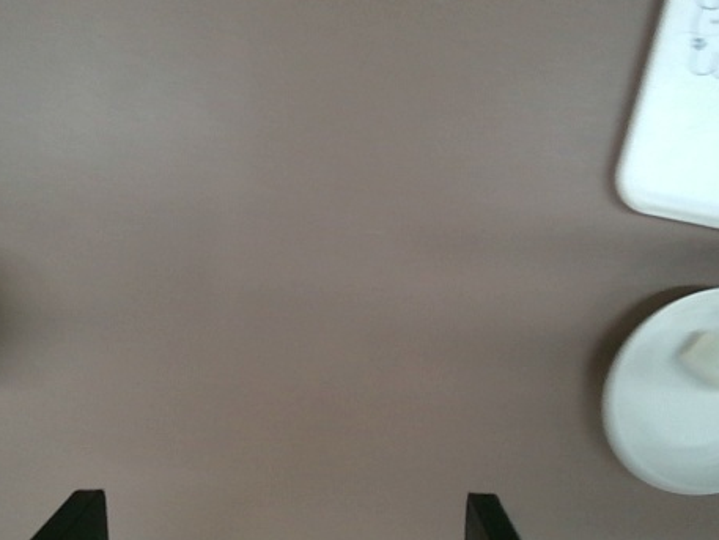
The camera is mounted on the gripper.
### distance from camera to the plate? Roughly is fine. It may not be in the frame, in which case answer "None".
60 cm

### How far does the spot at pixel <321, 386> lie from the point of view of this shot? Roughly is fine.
57 cm

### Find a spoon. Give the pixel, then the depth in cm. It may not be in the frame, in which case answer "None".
None

